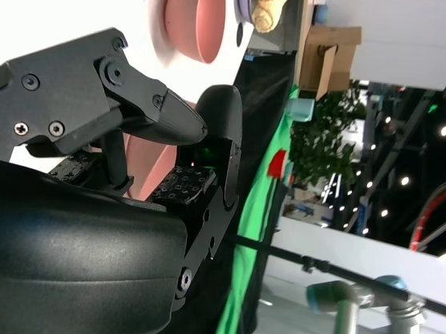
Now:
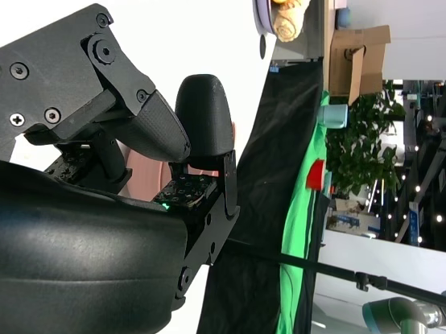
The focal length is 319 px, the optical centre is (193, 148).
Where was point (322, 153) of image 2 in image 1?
[285, 144]
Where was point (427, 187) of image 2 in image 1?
[377, 184]
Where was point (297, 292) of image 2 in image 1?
[249, 272]
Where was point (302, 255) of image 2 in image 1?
[256, 238]
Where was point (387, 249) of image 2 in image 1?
[335, 237]
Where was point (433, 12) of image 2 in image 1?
[402, 20]
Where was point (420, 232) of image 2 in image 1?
[367, 224]
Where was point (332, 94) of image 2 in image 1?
[302, 88]
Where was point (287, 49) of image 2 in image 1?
[263, 39]
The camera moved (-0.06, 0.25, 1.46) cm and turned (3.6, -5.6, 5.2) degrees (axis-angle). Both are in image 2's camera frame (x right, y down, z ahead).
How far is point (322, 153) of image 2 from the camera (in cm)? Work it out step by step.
In image 1: (285, 144)
Lens distortion: small
Without the rotation = (285, 144) rotated by (-3.6, 5.6, -5.2) degrees = (320, 154)
Disparity in x = 320 - 322 = -2 px, too small to triangulate
Depth ≈ 103.4 cm
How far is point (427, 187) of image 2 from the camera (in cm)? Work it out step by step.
In image 1: (377, 184)
Lens distortion: small
Without the rotation = (377, 184) rotated by (-3.6, 5.6, -5.2) degrees = (427, 188)
Disparity in y = 188 - 187 = 1 px, too small to triangulate
Depth ≈ 400.8 cm
